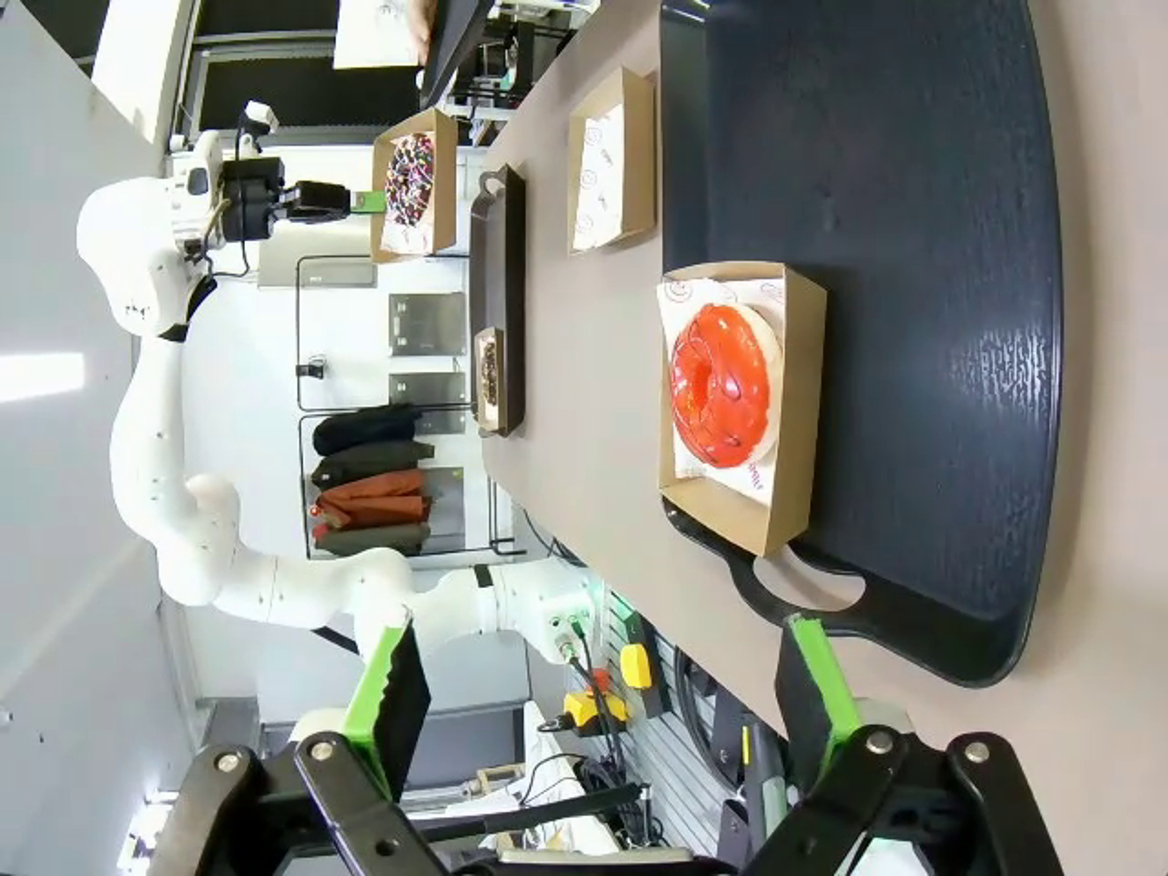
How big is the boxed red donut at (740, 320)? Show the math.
Physical span ≈ 15.1 cm
Edges: (729, 539), (743, 262)
Span in pixels = sqrt((743 - 729)^2 + (539 - 262)^2) = 277 px
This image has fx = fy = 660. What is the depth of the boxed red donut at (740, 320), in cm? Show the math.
Distance from the camera = focal length * physical span / span in pixels = 660 * 15.1 / 277 = 36.0 cm
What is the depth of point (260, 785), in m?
0.09
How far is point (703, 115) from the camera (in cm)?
40.3
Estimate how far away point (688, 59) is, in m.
0.40
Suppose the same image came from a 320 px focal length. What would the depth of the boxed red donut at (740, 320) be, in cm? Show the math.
Distance from the camera = focal length * physical span / span in pixels = 320 * 15.1 / 277 = 17.4 cm
